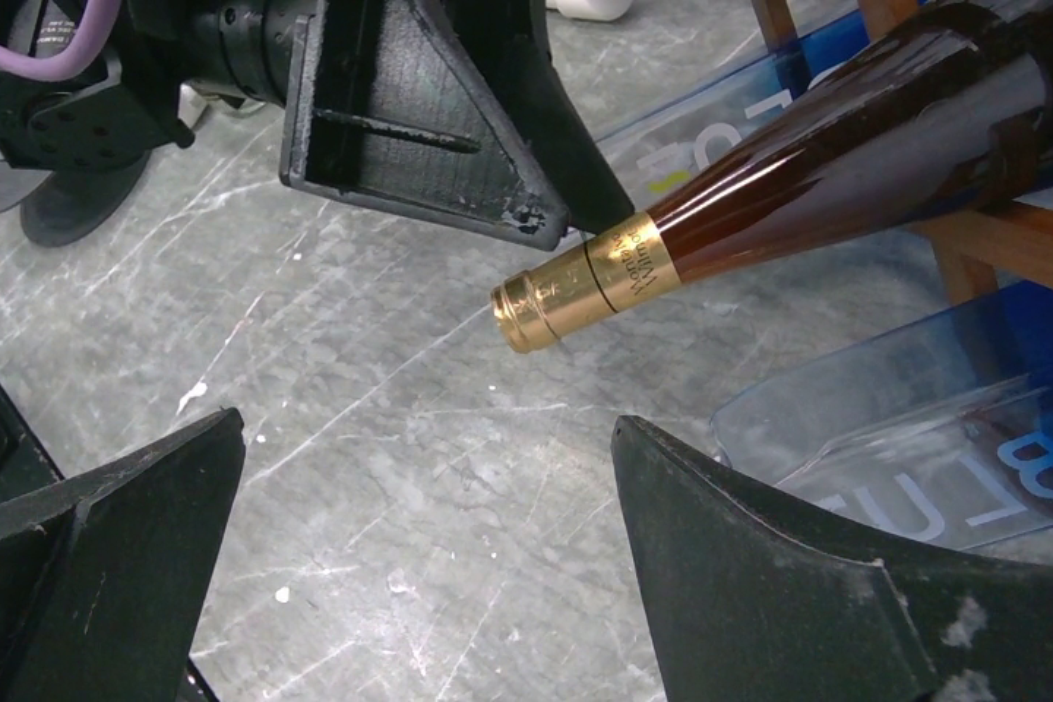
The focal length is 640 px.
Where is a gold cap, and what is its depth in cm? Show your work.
Position in the image: (612, 274)
Opposite edges: (500, 329), (665, 246)
Size in the image = sqrt((665 - 500)^2 + (329 - 246)^2) = 185 px
Actual size ≈ 6.2 cm
Depth = focal length * actual size / size in the image = 640 * 6.2 / 185 = 21.4 cm
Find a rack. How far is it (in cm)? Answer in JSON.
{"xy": [995, 240], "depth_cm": 19.4}
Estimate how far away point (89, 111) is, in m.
0.256
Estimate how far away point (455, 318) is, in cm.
41.1
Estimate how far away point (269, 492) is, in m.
0.423
